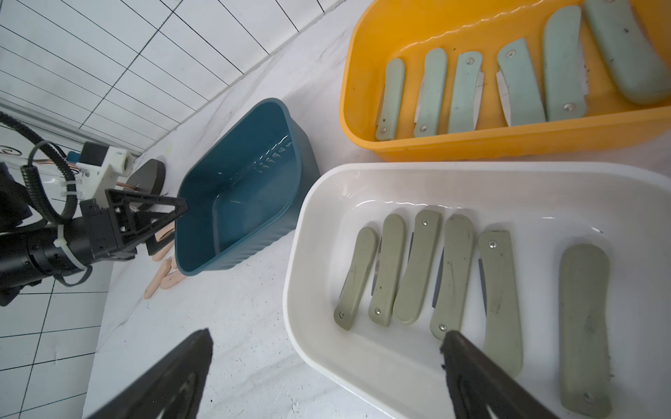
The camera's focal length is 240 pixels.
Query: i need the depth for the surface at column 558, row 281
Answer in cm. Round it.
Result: 17 cm
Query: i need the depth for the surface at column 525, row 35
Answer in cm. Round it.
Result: 21 cm
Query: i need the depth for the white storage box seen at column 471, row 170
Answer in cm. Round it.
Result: 16 cm
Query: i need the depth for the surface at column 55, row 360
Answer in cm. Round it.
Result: 55 cm
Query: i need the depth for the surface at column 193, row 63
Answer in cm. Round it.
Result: 49 cm
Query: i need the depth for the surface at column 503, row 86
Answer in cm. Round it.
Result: 21 cm
